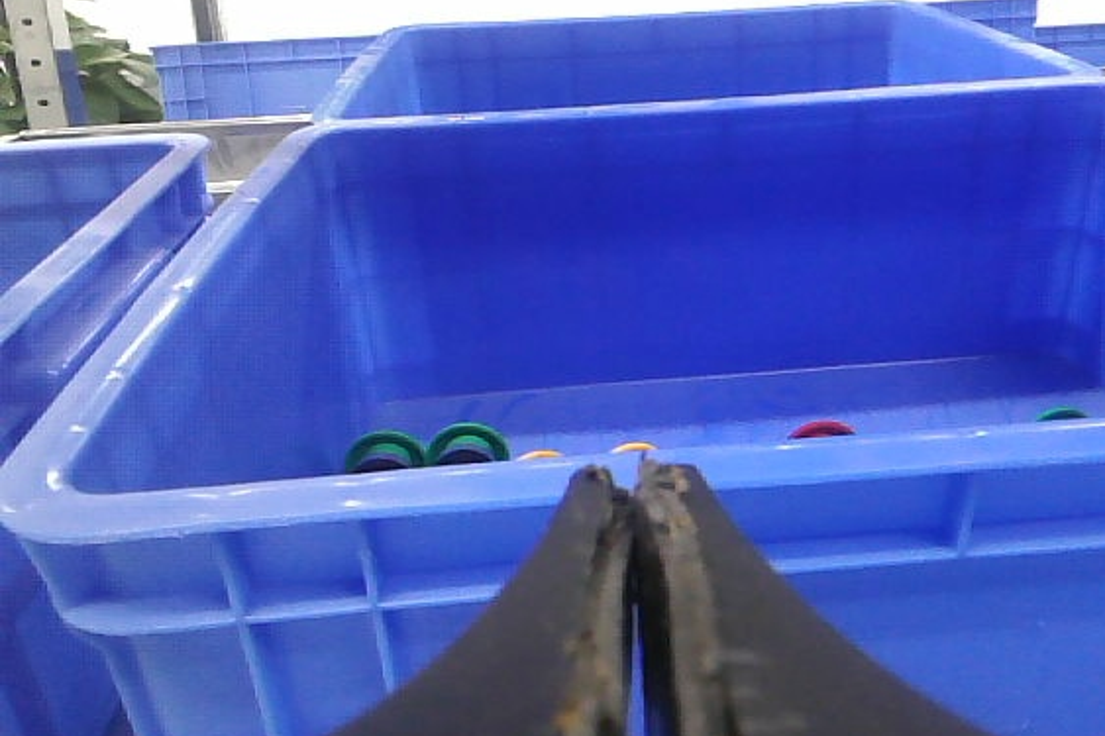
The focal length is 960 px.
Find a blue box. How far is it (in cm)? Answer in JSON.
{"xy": [521, 65], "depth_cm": 79.4}
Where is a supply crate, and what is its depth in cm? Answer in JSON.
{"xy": [931, 267], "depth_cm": 53.5}
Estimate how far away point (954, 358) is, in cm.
56.1
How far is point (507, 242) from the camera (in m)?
0.507
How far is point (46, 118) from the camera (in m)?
1.276
